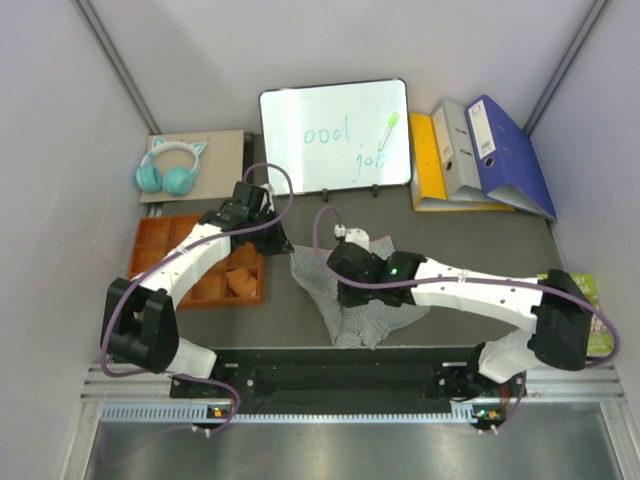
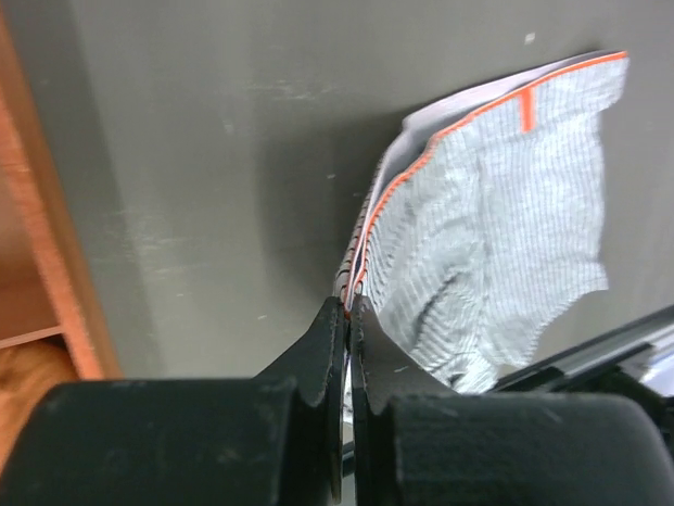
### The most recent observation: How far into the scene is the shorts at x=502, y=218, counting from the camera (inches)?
Maybe 12.6in.

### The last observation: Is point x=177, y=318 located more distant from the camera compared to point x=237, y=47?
yes

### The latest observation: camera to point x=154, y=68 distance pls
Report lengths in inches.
The camera is 7.0in from point x=154, y=68.

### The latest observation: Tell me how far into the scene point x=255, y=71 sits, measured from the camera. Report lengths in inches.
Maybe 7.8in.

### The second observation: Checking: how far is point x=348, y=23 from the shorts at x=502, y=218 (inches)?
Roughly 7.4in.

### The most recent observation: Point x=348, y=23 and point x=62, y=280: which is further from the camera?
Point x=348, y=23 is farther.

